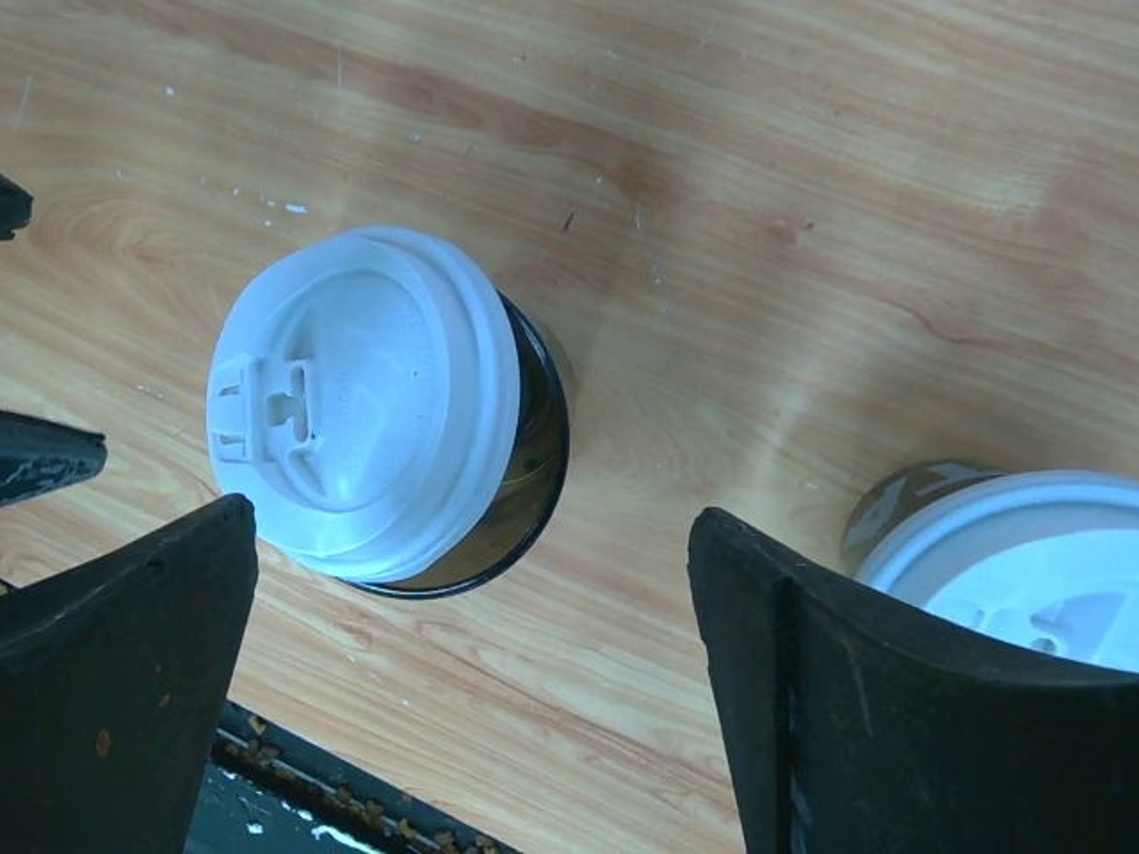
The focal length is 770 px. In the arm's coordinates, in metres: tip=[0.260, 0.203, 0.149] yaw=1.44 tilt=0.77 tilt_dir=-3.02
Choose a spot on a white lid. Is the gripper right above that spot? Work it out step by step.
White lid: pixel (365, 365)
Going straight down, the gripper lands at: (505, 485)
Offset right in the picture ≈ -0.035 m
Offset up in the picture ≈ 0.028 m
Picture right, in the arm's axes = (cos(yaw), sin(yaw)) = (cos(1.44), sin(1.44)) = (0.130, 0.991)
Picture up, in the arm's axes = (-sin(yaw), cos(yaw)) = (-0.991, 0.130)
Move = offset right × picture right + offset up × picture up = -0.035 × (0.130, 0.991) + 0.028 × (-0.991, 0.130) = (-0.032, -0.031) m
New position = tip + move = (0.260, 0.203) + (-0.032, -0.031) = (0.228, 0.172) m
Distance to move = √((-0.032)² + (-0.031)²) = 0.045 m
Lined up (within 0.02 m)? 0.045 ≥ 0.02, so no
